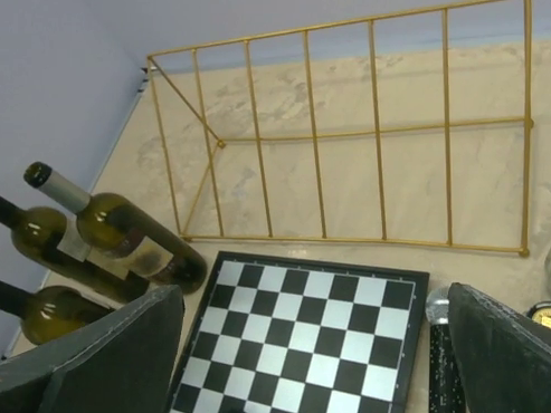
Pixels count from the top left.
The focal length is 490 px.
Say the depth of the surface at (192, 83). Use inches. Approximately 40.1 inches
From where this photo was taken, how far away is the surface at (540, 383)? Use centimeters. Approximately 8.8 centimeters
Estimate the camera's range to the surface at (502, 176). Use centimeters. Approximately 61.0 centimeters
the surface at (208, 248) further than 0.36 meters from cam Yes
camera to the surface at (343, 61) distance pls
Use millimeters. Approximately 855 millimeters
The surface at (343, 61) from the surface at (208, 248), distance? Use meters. Approximately 0.398 meters
